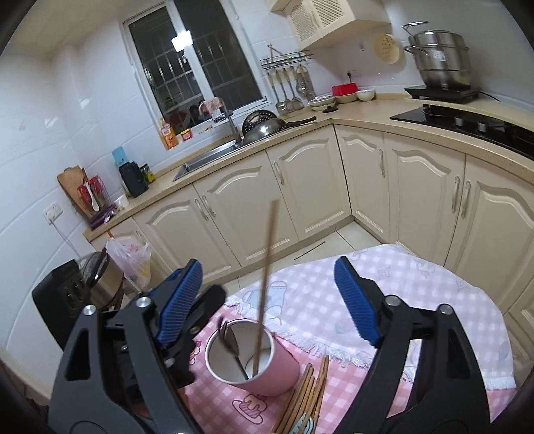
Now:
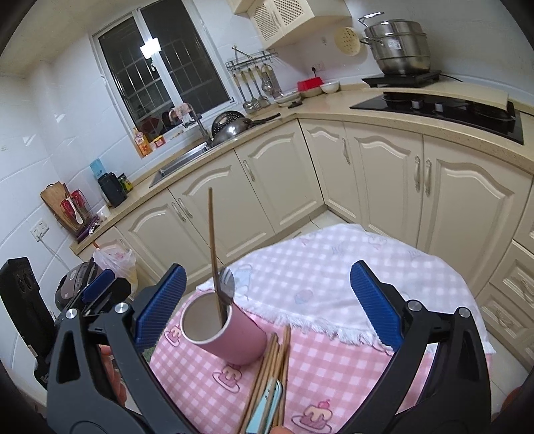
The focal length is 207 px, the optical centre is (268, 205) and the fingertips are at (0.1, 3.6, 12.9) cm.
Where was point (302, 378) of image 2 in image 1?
[336, 414]
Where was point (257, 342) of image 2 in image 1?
[289, 373]
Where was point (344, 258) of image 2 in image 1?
[391, 285]
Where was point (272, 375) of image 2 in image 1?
[303, 410]
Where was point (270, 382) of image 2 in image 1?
[301, 418]
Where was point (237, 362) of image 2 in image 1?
[266, 394]
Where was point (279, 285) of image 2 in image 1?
[318, 310]
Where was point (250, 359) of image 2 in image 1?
[279, 391]
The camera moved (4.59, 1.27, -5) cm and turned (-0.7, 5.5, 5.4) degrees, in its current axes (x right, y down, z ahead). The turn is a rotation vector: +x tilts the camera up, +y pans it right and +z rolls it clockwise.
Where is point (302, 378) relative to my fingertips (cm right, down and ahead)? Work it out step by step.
Same point in image 1: (336, 414)
Lens distortion: too large to triangulate
Depth: about 20.0 cm
Right of the camera: about 4.5 cm
Down from the camera: about 23.0 cm
Offset = (right, down, depth) - fingertips = (4.5, 23.0, 20.0) - (0.1, 3.6, 12.9) = (4.4, 19.4, 7.1) cm
Between the fingers? no
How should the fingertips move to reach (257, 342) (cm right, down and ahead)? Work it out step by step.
Same point in image 1: (289, 373)
Lens distortion: too large to triangulate
Depth: about 24.5 cm
Right of the camera: about -1.7 cm
Down from the camera: about 19.3 cm
Offset = (right, down, depth) - fingertips = (-1.7, 19.3, 24.5) - (0.1, 3.6, 12.9) = (-1.8, 15.7, 11.6) cm
Between the fingers? no
